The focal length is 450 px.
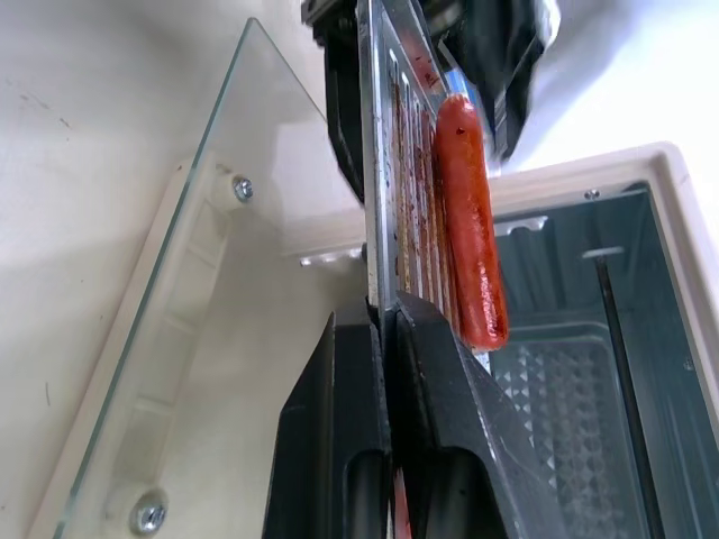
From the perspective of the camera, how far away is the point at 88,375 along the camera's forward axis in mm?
142

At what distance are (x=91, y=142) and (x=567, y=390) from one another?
0.351 m

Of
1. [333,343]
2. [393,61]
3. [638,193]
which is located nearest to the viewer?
[333,343]

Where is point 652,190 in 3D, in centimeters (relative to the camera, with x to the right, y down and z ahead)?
(14.3, -3.8, 21.0)

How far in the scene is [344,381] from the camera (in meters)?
0.065

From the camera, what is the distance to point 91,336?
5.74 inches

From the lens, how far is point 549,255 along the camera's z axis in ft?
0.912

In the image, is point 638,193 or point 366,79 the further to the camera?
point 638,193

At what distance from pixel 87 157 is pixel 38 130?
0.66 inches

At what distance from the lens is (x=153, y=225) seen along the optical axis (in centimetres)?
17.7

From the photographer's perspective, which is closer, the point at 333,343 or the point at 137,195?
the point at 333,343

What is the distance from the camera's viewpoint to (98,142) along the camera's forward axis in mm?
166

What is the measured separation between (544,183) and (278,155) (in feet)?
0.505

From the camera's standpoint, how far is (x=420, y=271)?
0.130 metres

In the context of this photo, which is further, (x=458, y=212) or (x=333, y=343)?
(x=458, y=212)

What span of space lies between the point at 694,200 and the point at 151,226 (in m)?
0.234

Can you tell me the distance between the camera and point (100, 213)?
160 millimetres

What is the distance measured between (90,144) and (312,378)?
14.5cm

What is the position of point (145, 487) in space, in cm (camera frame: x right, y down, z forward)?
(-7.0, 7.3, 14.7)

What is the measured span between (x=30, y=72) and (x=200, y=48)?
0.096 metres

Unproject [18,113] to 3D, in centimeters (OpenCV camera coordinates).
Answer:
(-10.9, -5.1, 14.3)

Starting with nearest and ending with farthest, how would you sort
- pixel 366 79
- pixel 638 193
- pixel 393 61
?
pixel 366 79 → pixel 393 61 → pixel 638 193

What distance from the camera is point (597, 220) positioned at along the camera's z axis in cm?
23.8
